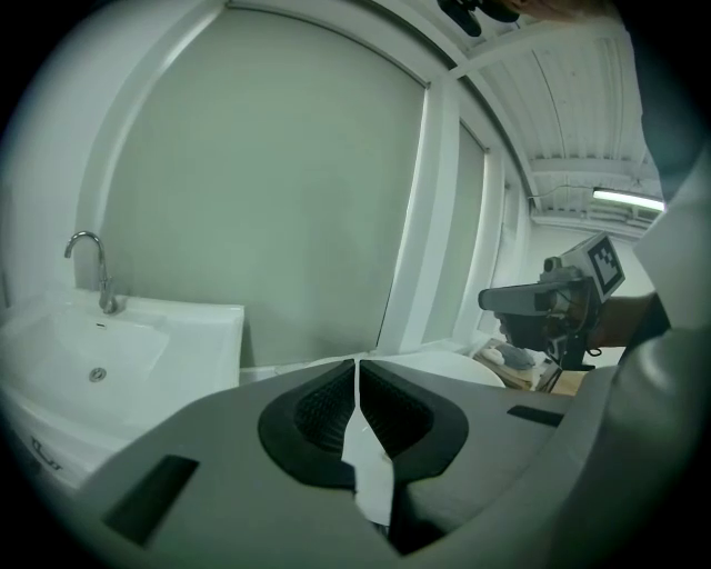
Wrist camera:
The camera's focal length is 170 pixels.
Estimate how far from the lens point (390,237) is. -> The depth is 98.1 cm.
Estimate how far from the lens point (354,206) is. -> The depth is 83.1 cm.
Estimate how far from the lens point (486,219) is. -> The depth is 146.7 cm.
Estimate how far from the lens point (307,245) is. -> The depth is 75.4 cm.
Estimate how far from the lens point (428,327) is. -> The depth is 133.7 cm.
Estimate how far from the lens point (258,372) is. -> The depth is 68.2 cm.
